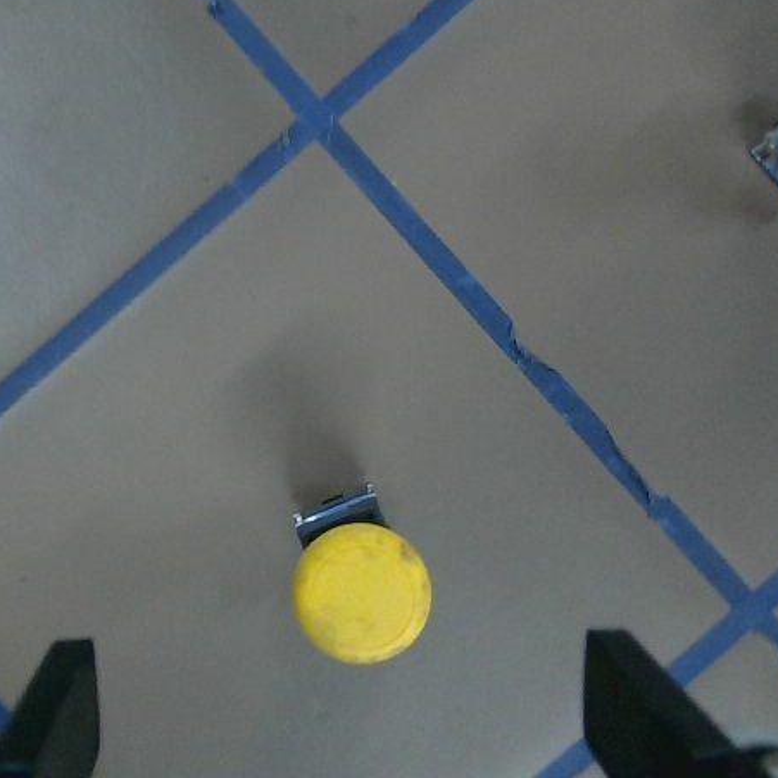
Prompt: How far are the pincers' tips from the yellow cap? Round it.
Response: 3 inches from the fingertips.

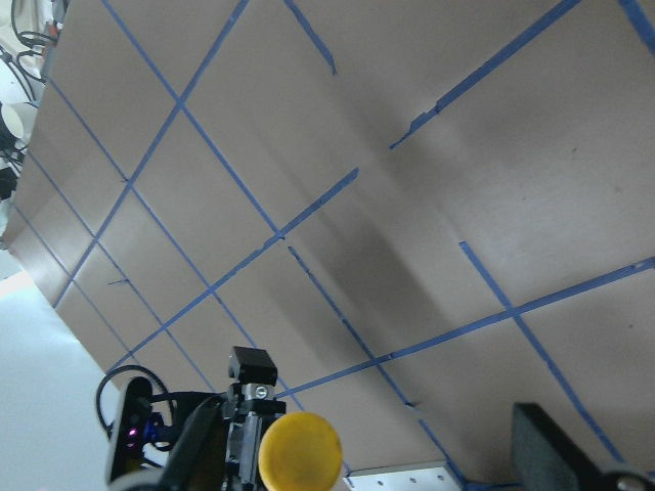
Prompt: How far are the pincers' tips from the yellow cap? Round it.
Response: 5 inches from the fingertips.

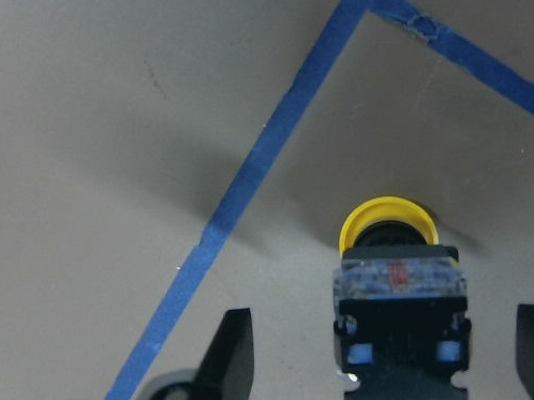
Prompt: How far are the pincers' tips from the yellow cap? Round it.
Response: 2 inches from the fingertips.

